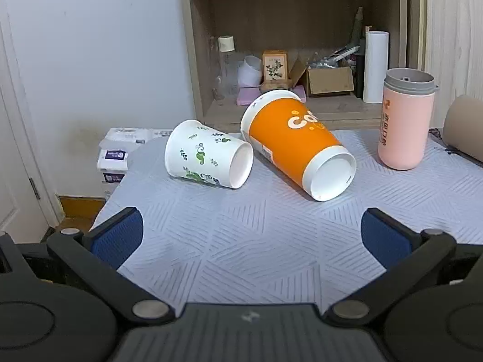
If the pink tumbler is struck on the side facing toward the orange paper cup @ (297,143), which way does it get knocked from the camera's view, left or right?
right
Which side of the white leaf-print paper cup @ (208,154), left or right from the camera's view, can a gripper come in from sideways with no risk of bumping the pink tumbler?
left
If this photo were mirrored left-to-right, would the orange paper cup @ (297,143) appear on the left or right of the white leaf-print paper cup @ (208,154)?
left
